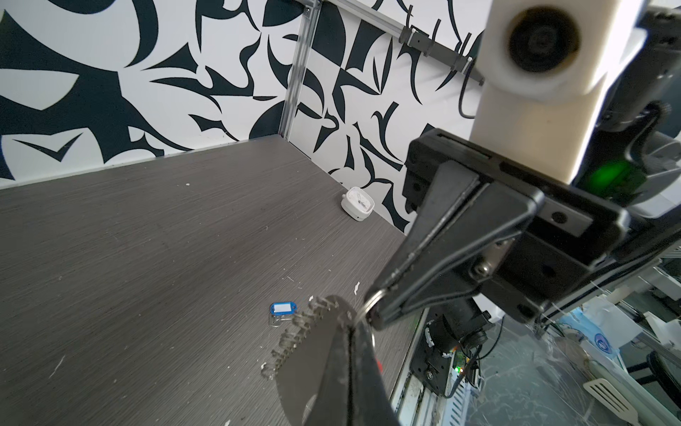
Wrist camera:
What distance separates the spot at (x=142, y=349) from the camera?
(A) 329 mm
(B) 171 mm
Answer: A
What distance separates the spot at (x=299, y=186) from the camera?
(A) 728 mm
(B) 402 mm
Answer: A
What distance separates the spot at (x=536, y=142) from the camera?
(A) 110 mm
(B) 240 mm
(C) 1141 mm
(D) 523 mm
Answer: A
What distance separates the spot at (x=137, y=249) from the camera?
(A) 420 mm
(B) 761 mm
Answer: A
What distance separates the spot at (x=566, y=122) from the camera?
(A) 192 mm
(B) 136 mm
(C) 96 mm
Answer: C
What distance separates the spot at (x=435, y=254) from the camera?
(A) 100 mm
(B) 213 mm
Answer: A
